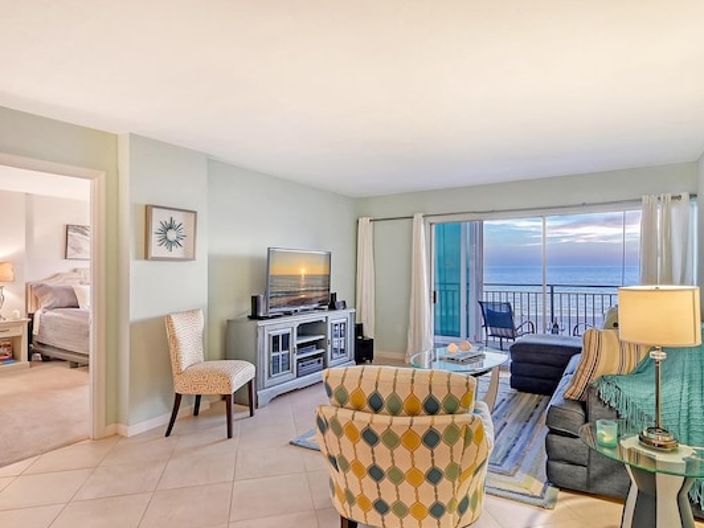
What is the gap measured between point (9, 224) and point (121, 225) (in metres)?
4.09

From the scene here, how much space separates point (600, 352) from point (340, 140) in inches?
98.8

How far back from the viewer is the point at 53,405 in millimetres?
4287

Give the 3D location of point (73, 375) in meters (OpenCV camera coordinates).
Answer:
(-3.51, 1.40, 5.51)

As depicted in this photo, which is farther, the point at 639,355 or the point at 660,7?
the point at 639,355

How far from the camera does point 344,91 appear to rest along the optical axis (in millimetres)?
2649

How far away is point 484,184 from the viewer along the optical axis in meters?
5.59

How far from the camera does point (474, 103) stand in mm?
2825

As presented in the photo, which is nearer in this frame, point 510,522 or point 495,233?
point 510,522

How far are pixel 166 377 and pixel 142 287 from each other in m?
0.83

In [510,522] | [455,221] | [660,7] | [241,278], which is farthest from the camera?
[455,221]

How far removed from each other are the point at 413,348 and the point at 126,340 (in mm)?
3731

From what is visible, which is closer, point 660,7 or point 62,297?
point 660,7

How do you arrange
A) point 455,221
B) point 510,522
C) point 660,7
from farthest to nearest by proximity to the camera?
point 455,221
point 510,522
point 660,7

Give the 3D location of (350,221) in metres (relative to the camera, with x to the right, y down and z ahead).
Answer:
(-0.03, -0.64, 6.47)

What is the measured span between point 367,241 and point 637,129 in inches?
149

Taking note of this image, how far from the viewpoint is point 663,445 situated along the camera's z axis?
1873mm

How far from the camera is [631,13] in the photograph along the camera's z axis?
1.80 metres

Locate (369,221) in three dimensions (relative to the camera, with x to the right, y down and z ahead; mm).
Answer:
(271, -639, 6457)

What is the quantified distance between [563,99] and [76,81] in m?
2.97

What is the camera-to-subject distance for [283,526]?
2244mm

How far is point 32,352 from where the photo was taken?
20.6 feet

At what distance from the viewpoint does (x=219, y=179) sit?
4409 millimetres
